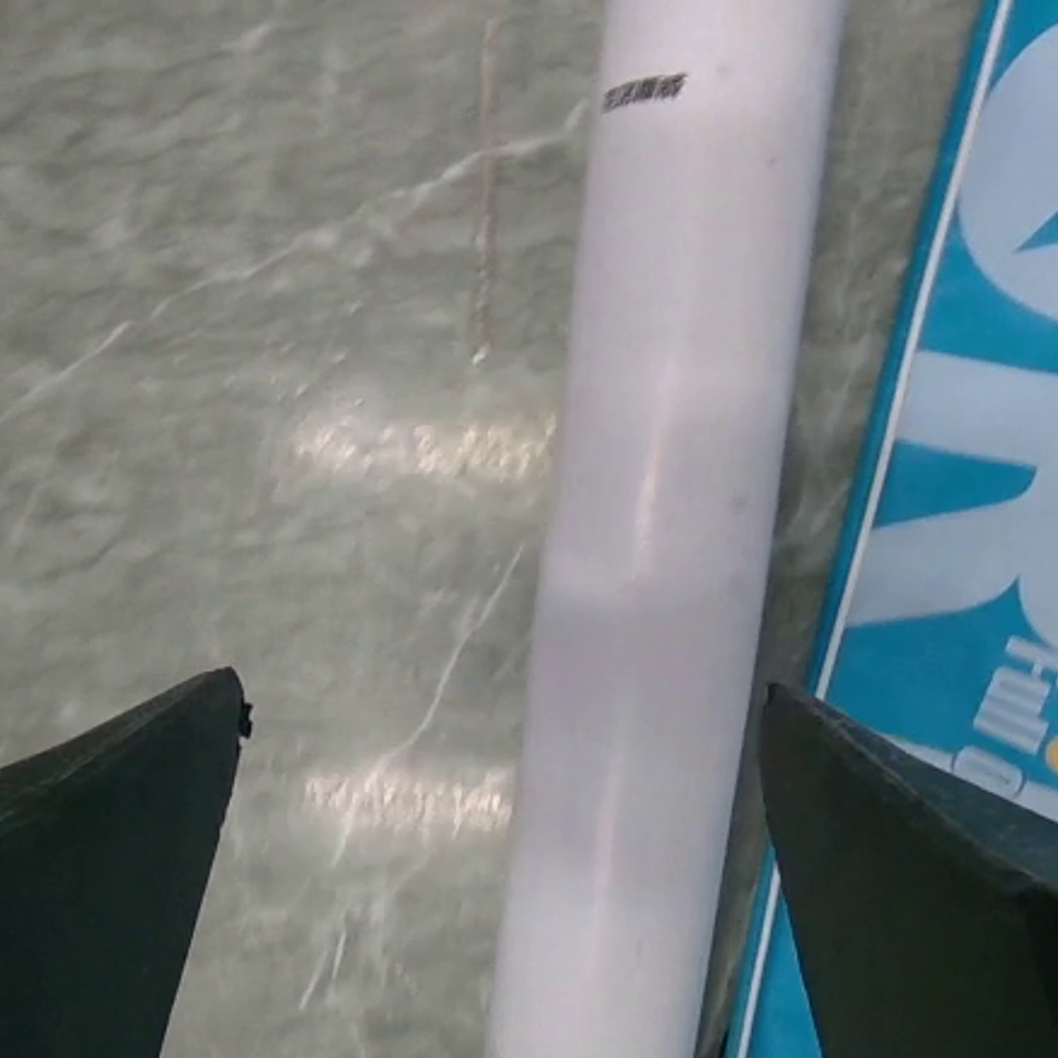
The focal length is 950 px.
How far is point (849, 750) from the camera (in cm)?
11.2
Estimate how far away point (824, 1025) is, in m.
0.114
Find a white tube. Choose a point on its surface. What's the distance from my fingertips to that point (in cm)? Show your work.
Where the fingertips would meet: at (497, 698), depth ≈ 14.9 cm
White tube: at (713, 95), depth ≈ 23.3 cm
Ahead = object depth − fingertip depth = 23.3 − 14.9 = 8.4 cm
Right of the fingertips ≈ 5.0 cm
Down from the fingertips ≈ -14.0 cm
Distance = √(ahead² + right² + down²) = √(8.4² + 5.0² + (-14.0)²) = 17.1 cm
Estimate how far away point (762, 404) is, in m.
0.248
